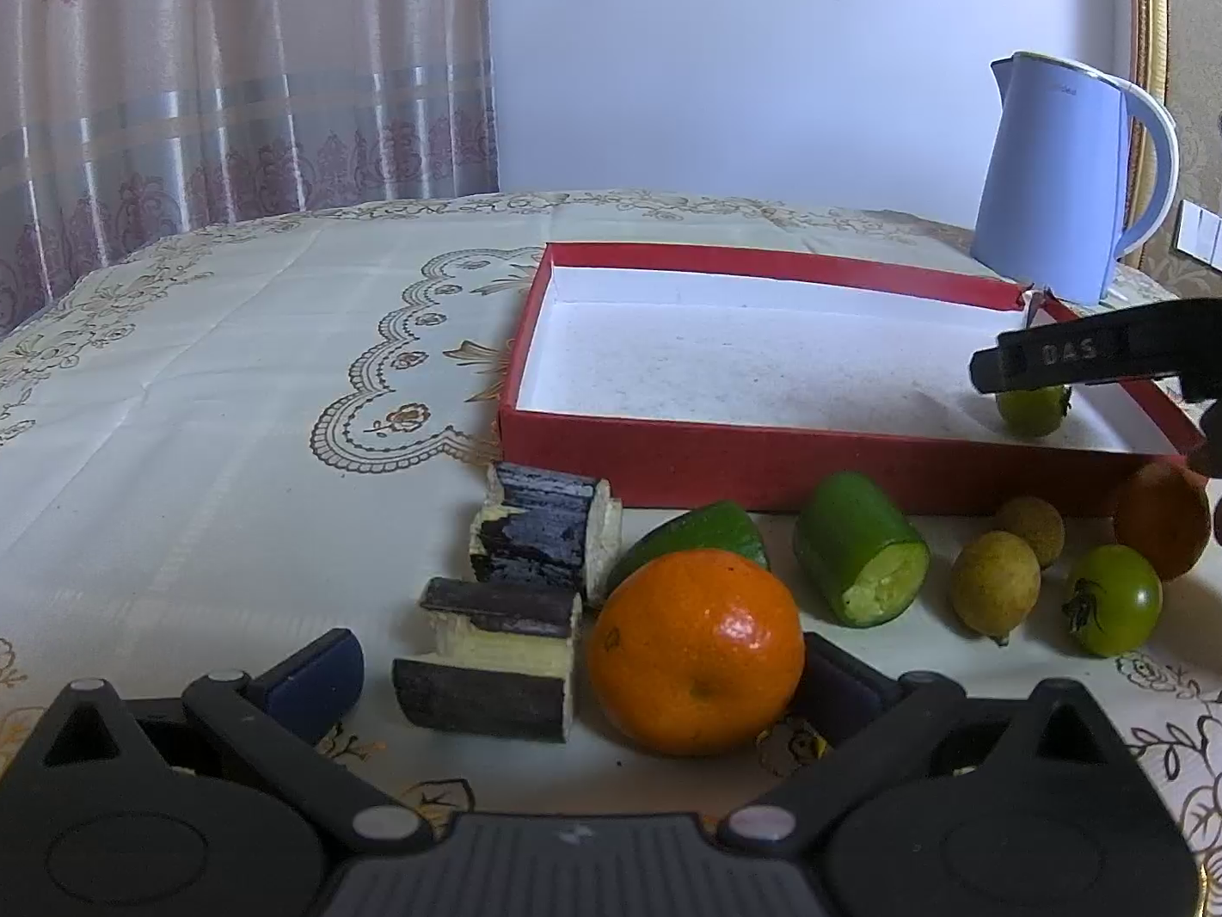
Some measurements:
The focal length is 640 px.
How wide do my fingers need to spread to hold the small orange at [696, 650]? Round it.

Best guess: 4 cm.

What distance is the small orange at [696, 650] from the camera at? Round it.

11 cm.

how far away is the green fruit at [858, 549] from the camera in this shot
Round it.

Close to 15 cm.

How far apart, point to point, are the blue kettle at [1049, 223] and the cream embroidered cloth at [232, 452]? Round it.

Estimated: 63 cm.

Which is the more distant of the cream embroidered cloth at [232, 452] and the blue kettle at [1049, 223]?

The blue kettle sits farther back.

